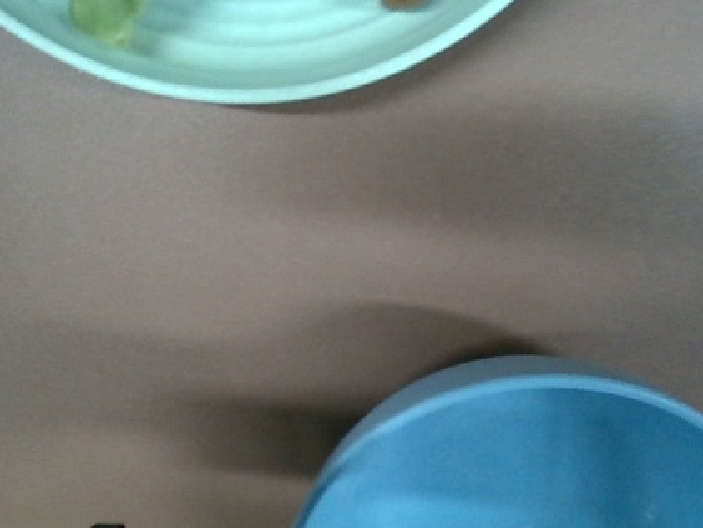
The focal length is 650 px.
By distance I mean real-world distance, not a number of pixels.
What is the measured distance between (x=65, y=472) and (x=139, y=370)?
5.0 cm

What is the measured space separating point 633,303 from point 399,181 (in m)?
0.08

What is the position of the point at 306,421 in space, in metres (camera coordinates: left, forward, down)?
(0.015, 0.214, 0.053)

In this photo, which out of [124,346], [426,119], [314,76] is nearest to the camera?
[314,76]

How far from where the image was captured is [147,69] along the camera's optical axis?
165mm

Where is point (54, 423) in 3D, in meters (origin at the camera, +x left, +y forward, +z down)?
(0.102, 0.218, 0.055)

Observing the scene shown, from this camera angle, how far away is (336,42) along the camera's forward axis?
17.1cm

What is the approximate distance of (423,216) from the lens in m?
0.20

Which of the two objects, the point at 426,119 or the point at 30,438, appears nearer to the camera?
the point at 426,119

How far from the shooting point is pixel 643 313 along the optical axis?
0.20 m

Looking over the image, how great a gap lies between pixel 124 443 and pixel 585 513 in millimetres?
159

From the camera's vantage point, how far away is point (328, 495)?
6.76 inches

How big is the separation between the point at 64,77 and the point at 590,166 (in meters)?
0.15

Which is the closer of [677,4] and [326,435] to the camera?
[677,4]

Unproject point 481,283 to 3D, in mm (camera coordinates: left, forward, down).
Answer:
(-40, 199, 6)

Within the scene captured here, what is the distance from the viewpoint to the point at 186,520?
226 millimetres

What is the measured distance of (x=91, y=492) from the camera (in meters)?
0.23

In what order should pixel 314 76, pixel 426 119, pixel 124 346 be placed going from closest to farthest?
pixel 314 76, pixel 426 119, pixel 124 346

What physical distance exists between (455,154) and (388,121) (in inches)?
0.85

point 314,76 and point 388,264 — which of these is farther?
point 388,264

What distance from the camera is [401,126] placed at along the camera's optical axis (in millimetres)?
189

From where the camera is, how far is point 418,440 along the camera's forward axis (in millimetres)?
208

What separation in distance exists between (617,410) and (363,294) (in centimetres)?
8.5
